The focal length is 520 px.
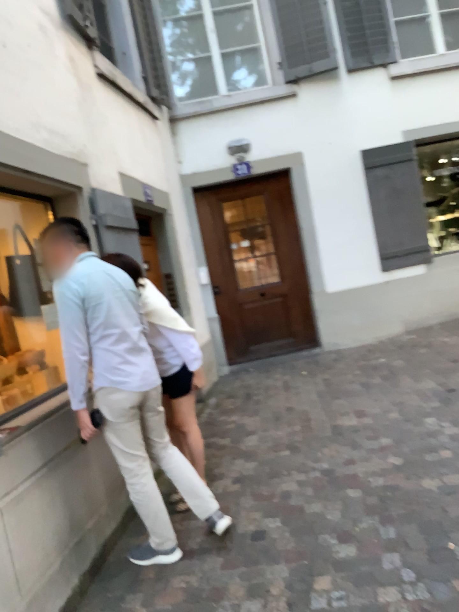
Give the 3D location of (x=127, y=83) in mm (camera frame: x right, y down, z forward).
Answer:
(-832, -1765, 4219)

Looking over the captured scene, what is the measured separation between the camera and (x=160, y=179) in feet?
15.4

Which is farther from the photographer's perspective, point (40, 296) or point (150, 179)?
point (150, 179)

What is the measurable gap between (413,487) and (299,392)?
6.89 ft

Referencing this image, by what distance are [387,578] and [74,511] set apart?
1.42 metres

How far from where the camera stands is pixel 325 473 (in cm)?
304

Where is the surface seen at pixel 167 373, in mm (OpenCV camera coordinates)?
(-355, 428, 2996)

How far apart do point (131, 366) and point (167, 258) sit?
8.30ft

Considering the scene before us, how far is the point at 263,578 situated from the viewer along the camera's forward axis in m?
2.23

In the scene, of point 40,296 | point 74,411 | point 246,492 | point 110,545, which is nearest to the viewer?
point 74,411

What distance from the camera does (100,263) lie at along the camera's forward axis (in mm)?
2547

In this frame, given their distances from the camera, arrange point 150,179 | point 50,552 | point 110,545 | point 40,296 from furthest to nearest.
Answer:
1. point 150,179
2. point 40,296
3. point 110,545
4. point 50,552

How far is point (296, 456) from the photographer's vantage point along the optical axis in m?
3.37

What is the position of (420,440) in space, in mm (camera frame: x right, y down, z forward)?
(1189, 869, 3186)

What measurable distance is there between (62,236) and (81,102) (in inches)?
53.2

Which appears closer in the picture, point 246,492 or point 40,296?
point 246,492

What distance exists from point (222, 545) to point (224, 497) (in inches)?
20.1

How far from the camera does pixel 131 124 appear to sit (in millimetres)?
4312

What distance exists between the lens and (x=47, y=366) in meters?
3.35

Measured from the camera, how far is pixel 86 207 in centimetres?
327

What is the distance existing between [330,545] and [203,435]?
6.41 ft

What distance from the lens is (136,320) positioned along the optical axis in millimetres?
2459

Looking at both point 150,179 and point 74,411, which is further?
point 150,179
